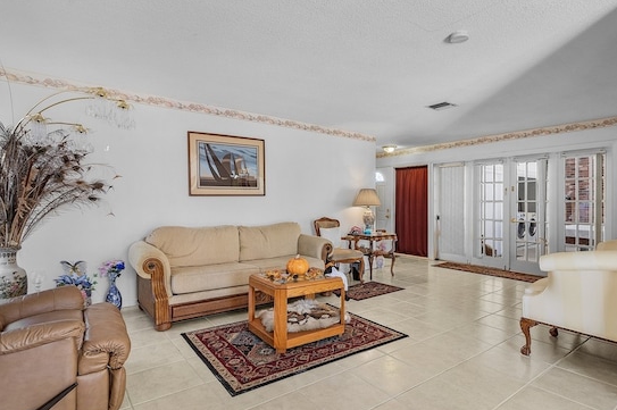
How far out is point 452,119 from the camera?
507 cm

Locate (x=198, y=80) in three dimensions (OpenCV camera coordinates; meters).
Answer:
(-1.13, -1.29, 3.65)

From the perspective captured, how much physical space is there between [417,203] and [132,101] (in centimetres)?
570

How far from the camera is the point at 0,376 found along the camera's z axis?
1680 millimetres

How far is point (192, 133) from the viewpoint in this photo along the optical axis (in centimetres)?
443

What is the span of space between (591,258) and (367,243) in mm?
4464

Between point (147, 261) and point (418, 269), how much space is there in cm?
450

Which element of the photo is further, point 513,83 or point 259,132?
point 259,132

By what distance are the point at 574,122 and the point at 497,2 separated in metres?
4.08

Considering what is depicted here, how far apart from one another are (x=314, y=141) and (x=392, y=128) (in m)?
1.33

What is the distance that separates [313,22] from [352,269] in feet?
12.5

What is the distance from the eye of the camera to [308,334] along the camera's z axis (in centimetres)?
288

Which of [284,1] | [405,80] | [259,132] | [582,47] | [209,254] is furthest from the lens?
[259,132]

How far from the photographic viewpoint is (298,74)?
346cm

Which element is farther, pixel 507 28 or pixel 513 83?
pixel 513 83

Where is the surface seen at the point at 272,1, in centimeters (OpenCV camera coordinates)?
(-23, -129, 223)

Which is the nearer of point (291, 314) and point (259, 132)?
point (291, 314)

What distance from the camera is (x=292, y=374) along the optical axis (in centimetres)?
244

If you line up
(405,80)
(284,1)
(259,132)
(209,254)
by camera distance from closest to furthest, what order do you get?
(284,1) → (405,80) → (209,254) → (259,132)

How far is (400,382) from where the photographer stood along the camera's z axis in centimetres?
230

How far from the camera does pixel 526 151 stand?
5.66 metres

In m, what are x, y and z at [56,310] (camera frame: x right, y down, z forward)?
(-1.64, 0.69, 2.33)

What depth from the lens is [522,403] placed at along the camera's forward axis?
2016mm
